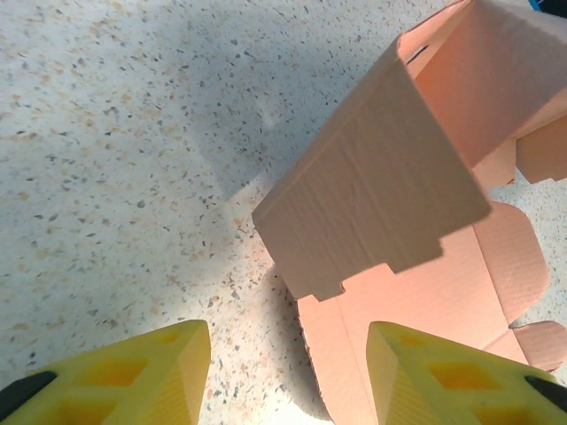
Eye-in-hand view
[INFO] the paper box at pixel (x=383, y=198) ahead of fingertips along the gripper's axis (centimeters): 1.6
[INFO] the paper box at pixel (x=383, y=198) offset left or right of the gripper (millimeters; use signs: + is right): 25
